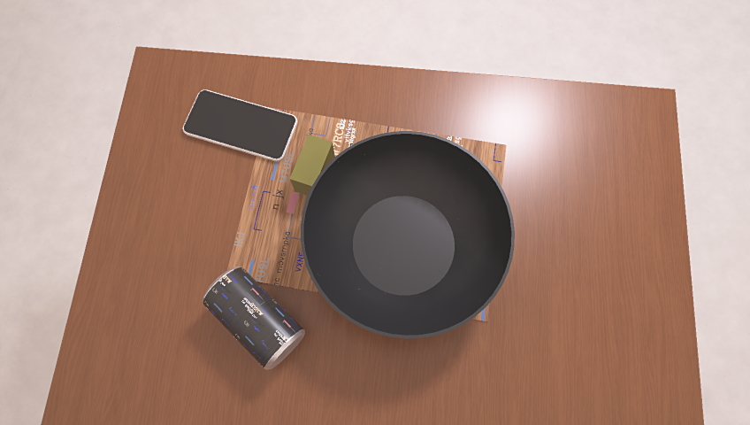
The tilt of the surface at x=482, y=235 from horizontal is 48 degrees.
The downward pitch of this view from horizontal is 73 degrees.
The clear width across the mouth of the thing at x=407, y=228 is 9.9 inches.
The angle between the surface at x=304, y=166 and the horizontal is 0 degrees.
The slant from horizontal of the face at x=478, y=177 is 69 degrees.
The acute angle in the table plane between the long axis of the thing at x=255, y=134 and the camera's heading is 74 degrees.
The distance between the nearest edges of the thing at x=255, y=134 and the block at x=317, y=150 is 1.3 inches.
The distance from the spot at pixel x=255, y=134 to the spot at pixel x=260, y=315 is 10.7 inches.
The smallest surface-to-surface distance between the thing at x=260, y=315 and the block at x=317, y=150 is 5.1 inches.
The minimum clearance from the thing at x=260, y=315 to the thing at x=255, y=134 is 6.5 inches.
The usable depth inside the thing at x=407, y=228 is 3.2 inches.
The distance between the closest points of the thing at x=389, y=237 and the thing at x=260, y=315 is 2.1 inches.
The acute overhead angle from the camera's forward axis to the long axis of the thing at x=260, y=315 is 47 degrees.
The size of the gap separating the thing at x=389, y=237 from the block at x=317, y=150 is 0.7 inches.
